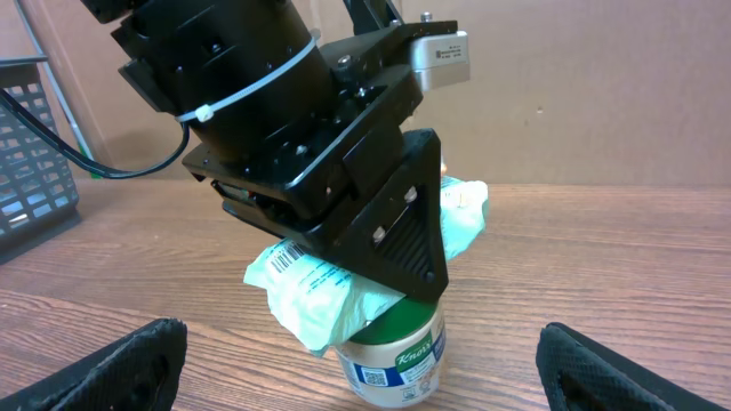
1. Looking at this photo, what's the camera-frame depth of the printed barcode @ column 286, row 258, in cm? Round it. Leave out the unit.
15
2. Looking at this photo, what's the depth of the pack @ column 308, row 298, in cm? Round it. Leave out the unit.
14
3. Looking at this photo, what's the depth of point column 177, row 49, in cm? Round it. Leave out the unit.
10
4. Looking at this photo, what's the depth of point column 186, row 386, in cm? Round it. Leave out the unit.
32
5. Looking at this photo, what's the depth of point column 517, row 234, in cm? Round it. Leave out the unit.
46
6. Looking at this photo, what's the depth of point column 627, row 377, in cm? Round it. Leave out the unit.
6
